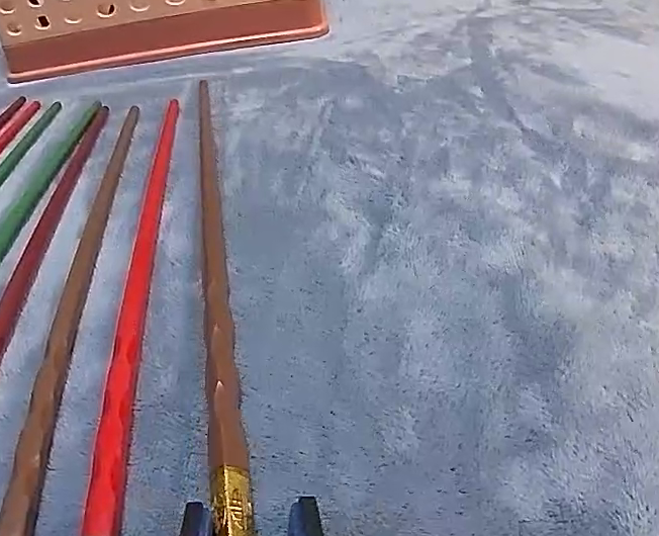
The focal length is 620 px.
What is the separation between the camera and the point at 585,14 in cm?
36.1

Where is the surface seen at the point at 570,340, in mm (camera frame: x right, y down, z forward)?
(62, 17, 152)

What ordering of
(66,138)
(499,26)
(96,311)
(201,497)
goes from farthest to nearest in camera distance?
(499,26), (66,138), (96,311), (201,497)

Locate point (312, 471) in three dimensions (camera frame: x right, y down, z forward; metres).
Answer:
(-0.003, 0.043, 0.128)

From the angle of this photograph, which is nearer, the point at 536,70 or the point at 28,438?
the point at 28,438

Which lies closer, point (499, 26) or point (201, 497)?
point (201, 497)

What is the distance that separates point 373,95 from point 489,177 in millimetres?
73

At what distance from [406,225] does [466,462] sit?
0.082 metres

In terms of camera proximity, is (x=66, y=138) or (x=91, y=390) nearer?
(x=91, y=390)

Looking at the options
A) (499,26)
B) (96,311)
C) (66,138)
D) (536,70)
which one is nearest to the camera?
(96,311)

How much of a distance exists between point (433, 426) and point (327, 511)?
0.031 meters

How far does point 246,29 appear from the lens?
0.313 m

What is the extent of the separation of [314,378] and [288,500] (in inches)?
1.28

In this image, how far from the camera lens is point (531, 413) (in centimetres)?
13.7

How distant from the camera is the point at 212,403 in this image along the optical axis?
0.141m

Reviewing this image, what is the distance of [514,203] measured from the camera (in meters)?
0.197

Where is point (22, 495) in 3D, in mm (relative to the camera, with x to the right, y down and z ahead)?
(-67, 49, 120)

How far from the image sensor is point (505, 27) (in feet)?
1.079

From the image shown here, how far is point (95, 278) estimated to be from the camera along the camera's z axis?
179mm

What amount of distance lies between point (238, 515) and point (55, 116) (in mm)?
225

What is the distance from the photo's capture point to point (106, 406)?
0.139m

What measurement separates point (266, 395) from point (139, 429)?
0.031 metres

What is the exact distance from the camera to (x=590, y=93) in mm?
264
